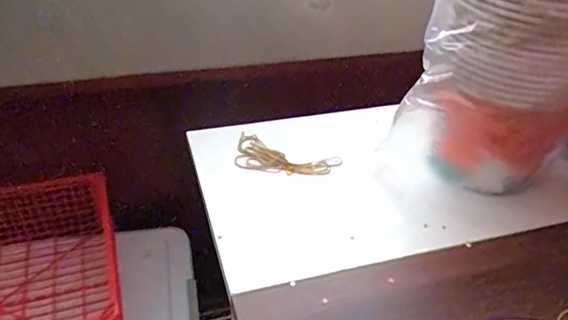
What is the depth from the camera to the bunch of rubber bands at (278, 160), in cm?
63.8
